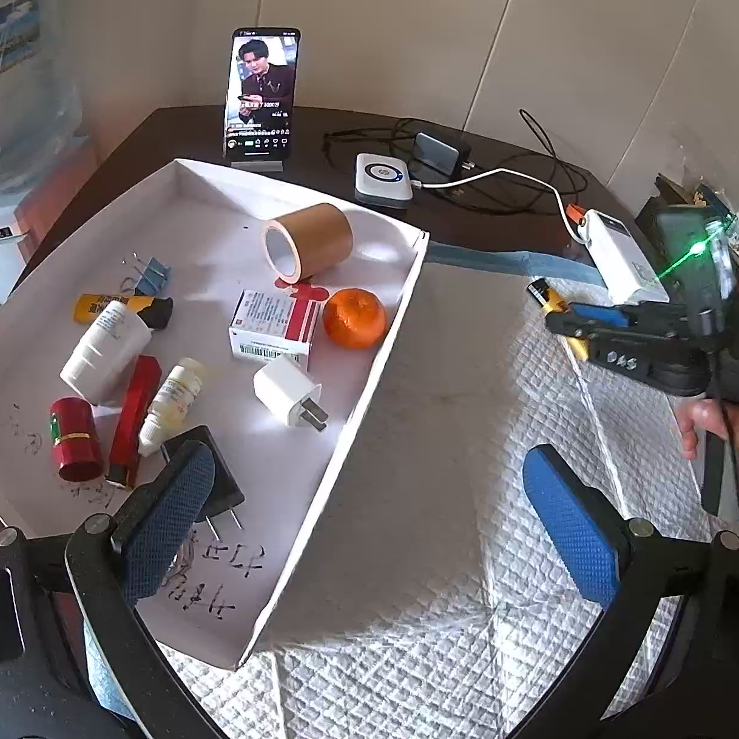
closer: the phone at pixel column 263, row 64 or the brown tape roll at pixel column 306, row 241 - The brown tape roll.
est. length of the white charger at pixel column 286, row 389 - 47mm.
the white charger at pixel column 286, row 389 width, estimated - 28mm.
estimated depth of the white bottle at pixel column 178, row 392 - 187mm.
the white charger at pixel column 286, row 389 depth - 191mm.
